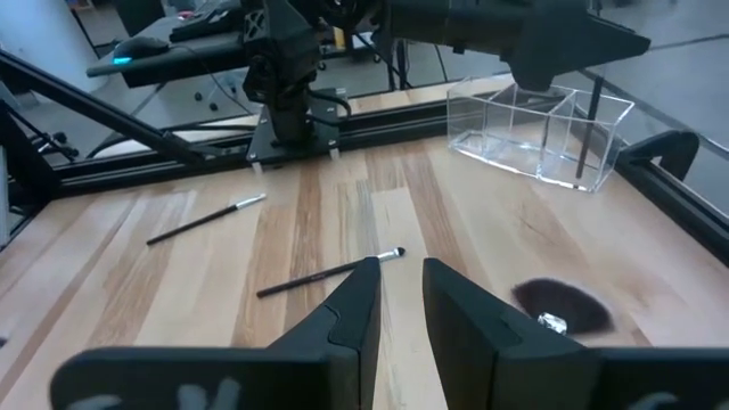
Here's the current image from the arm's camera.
To point right at the brush near column 558, row 303, I need to shift 13.9 cm right and 11.5 cm down.
The fingertips would draw even with the brush near column 558, row 303 after a forward move of 14.5 cm.
